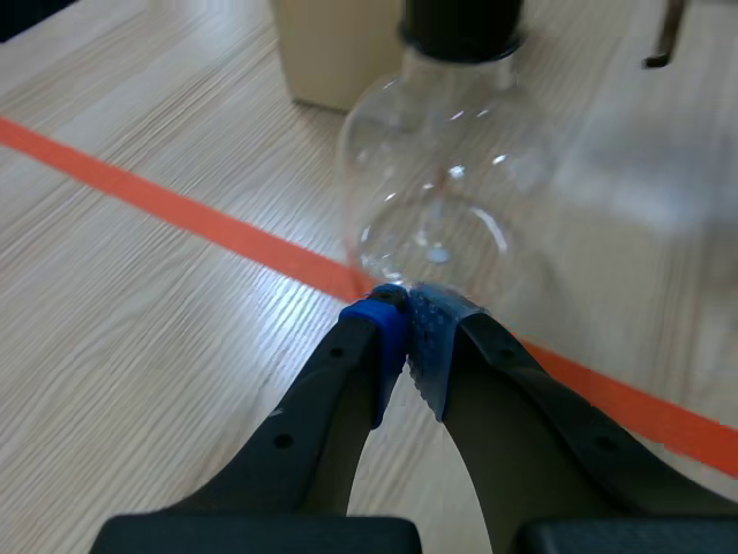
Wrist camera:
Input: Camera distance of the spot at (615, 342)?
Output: 20.4 centimeters.
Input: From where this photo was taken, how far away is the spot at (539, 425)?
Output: 7.8 centimeters.
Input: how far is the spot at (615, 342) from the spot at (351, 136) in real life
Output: 14.8 centimeters.
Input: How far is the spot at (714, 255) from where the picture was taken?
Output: 22.6 centimeters.
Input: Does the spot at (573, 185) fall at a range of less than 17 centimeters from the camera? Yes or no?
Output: No.
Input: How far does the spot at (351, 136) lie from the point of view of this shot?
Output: 18.5 centimeters.
